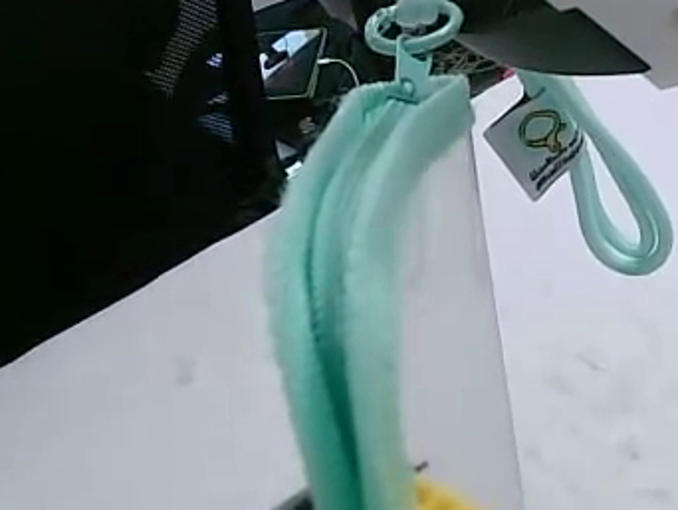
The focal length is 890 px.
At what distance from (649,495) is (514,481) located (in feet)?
0.18

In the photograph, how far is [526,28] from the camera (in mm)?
242

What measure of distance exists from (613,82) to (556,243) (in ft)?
0.66

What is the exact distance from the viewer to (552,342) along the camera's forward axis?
0.43 m

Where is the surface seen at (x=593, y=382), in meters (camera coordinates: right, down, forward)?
(0.118, 0.058, 0.403)

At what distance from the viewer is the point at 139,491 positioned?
42.9cm

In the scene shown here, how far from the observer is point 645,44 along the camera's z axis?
0.22 m

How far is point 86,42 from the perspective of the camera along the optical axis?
0.71 m

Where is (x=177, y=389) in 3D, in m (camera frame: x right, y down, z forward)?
(-0.086, 0.072, 0.485)

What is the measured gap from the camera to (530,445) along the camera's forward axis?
382mm

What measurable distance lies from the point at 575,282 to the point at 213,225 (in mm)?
471

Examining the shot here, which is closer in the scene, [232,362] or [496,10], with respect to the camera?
[496,10]

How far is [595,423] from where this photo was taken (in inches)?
15.00

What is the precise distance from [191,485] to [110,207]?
0.44m

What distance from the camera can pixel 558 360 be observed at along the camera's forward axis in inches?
16.59

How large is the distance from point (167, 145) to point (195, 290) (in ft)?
0.94

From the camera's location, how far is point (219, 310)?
0.54m

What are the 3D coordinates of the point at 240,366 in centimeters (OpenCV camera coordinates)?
(-5.3, 6.0, 48.8)

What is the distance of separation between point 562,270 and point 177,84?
0.42 m
